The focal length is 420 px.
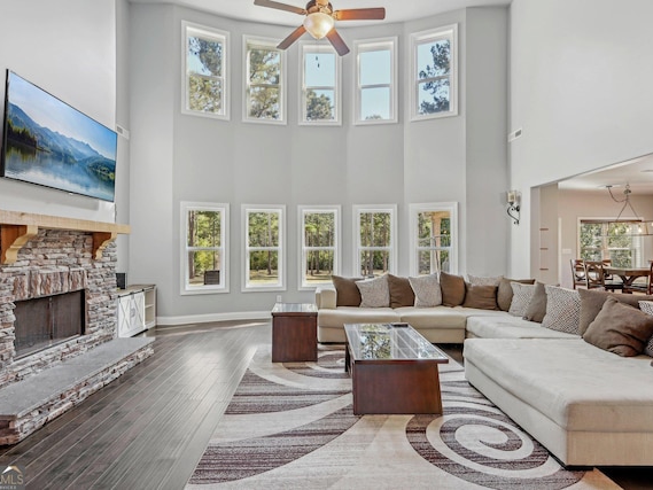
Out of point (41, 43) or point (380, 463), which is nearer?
point (380, 463)

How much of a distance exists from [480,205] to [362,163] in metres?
2.23

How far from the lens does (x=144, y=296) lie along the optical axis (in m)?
6.53

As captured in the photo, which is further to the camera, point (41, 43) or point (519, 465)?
point (41, 43)

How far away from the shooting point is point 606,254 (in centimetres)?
920

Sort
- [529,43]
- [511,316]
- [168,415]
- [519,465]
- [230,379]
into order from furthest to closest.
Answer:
[529,43] → [511,316] → [230,379] → [168,415] → [519,465]

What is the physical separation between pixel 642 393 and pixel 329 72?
7.05 meters

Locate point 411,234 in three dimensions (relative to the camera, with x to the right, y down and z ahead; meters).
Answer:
(1.56, -0.19, 7.81)

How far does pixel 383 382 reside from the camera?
337cm

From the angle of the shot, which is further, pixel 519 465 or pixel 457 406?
pixel 457 406

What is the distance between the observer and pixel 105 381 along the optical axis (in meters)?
4.03

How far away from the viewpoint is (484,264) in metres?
7.45

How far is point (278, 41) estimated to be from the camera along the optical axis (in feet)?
25.8

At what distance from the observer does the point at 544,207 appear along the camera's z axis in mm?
6624

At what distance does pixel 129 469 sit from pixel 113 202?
3548 millimetres

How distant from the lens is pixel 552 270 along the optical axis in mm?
6607

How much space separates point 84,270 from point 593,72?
6.16 m

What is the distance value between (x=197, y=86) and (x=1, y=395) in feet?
19.1

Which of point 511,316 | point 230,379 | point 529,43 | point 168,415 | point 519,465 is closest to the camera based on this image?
point 519,465

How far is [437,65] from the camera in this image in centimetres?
774

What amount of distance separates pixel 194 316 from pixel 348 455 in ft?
17.0

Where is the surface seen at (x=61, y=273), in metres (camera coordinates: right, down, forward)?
(-2.59, 0.28, 4.09)

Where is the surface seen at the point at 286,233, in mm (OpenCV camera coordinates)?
(-749, -213, 7843)
